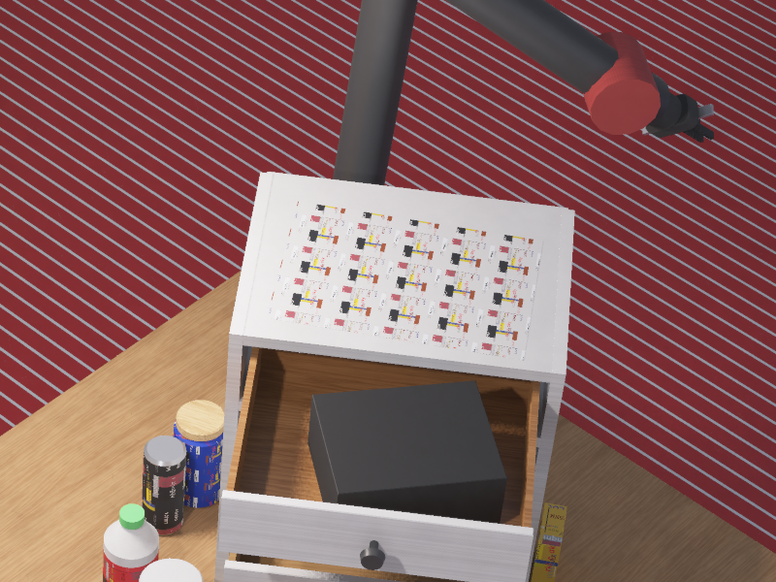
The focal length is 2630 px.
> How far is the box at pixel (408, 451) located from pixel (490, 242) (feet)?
1 foot
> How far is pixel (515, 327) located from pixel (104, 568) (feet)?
2 feet
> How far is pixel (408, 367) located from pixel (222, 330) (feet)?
2 feet
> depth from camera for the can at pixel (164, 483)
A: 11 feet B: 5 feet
A
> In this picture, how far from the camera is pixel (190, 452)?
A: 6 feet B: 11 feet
B
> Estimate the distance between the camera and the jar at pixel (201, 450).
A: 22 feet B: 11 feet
B
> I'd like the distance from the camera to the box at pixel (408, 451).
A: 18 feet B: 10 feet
B
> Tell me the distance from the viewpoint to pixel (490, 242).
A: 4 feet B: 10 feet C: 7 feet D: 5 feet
B
